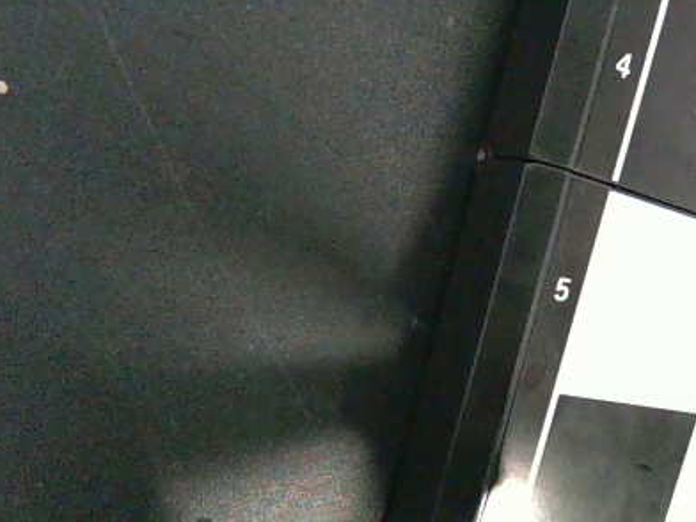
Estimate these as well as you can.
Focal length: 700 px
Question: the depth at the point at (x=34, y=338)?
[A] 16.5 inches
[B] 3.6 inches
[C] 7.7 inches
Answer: B

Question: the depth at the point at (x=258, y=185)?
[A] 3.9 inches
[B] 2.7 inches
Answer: A

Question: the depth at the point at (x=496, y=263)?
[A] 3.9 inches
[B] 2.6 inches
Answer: A

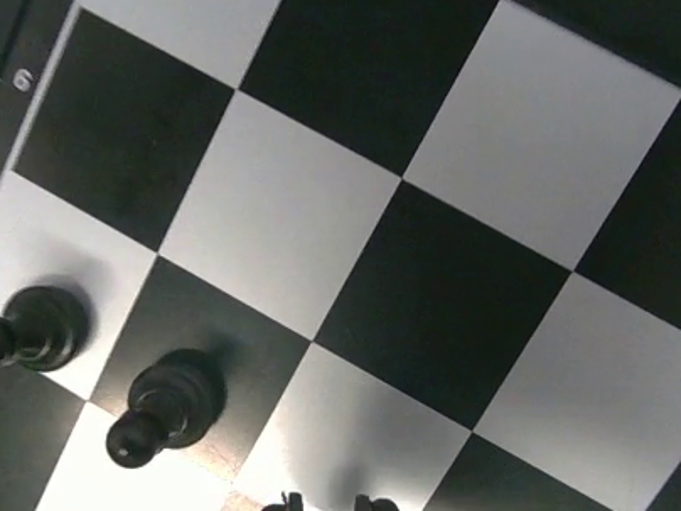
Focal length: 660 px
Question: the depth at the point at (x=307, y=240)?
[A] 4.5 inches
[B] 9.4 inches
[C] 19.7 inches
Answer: A

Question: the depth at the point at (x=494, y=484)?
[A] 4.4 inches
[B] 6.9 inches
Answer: A

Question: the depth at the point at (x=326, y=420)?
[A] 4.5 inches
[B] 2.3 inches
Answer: A

